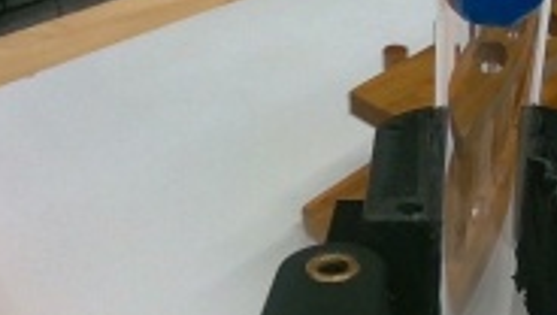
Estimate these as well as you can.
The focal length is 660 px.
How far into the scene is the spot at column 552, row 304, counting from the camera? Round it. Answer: Roughly 3 inches
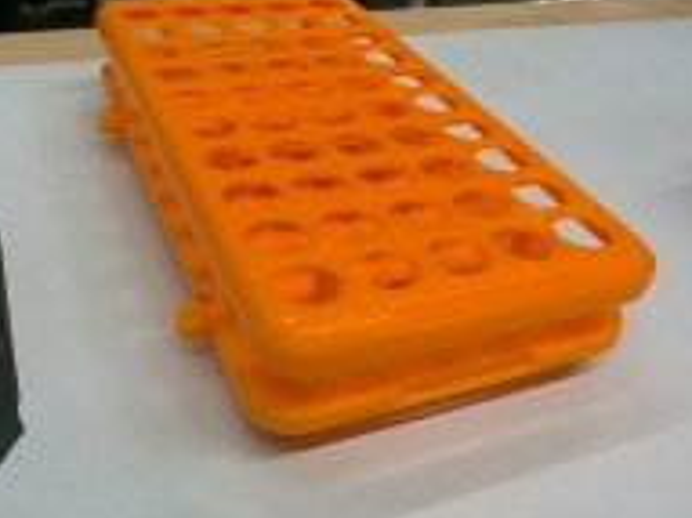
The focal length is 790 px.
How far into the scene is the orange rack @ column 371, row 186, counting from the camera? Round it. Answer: Roughly 10 inches
